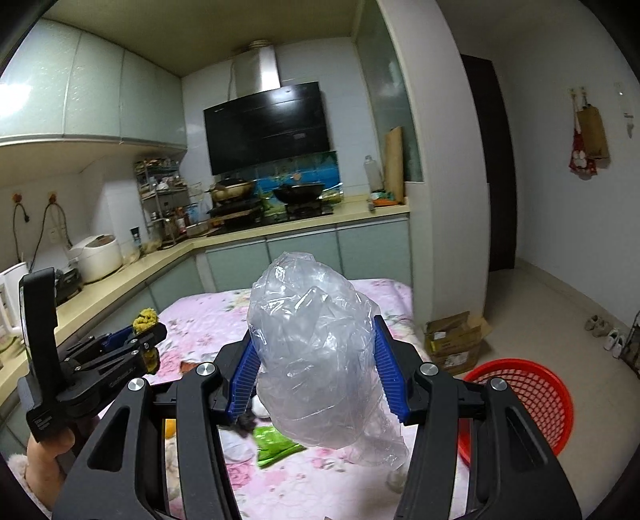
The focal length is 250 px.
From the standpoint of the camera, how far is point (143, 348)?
0.166 m

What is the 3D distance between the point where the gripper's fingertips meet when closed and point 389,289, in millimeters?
484

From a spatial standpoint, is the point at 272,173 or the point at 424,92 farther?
the point at 272,173

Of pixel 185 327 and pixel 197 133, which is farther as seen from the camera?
pixel 197 133

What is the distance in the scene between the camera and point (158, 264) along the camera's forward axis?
3.037ft

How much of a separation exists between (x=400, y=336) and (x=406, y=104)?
97.7 centimetres

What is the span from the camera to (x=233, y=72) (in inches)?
53.68

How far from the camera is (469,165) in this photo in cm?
84.2

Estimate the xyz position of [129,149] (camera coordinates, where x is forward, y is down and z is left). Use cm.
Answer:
(101.3, -66.7, 111.1)

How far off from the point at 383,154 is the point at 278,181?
2.491ft

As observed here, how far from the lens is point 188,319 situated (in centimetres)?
56.8

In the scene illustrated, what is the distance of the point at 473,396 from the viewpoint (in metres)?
0.062

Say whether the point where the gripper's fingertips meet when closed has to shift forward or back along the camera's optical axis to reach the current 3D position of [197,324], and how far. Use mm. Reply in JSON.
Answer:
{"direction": "forward", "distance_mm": 412}

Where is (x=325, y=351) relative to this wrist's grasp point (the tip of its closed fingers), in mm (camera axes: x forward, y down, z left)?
(-30, 1, -2)

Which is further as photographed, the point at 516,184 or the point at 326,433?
the point at 516,184

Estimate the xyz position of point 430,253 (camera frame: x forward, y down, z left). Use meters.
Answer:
(1.001, -0.043, -0.492)

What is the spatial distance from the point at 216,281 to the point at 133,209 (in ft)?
2.393

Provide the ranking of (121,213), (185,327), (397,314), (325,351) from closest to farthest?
(325,351), (397,314), (185,327), (121,213)

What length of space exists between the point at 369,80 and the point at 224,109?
1.017 metres

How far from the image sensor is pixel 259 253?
4.162 feet

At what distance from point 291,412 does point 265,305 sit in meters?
0.052

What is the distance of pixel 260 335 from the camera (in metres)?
0.103

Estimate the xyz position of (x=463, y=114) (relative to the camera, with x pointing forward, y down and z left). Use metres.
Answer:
(0.768, -0.631, -0.618)

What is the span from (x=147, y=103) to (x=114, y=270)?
1.066 meters

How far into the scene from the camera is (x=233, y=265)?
1292 mm

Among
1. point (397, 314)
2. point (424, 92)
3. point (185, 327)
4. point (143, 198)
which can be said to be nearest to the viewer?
point (397, 314)

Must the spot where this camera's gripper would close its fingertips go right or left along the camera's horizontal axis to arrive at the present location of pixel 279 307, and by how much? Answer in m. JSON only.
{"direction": "left", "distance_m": 0.019}
